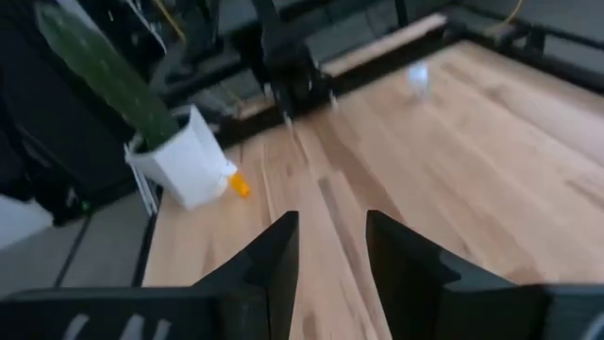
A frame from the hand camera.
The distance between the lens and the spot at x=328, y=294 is 354 mm.
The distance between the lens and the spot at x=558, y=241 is 306 mm.
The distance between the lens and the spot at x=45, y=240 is 2296 mm.
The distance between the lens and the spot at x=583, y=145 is 372 mm.
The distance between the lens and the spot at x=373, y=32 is 2926 mm.
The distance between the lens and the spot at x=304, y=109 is 664 mm.
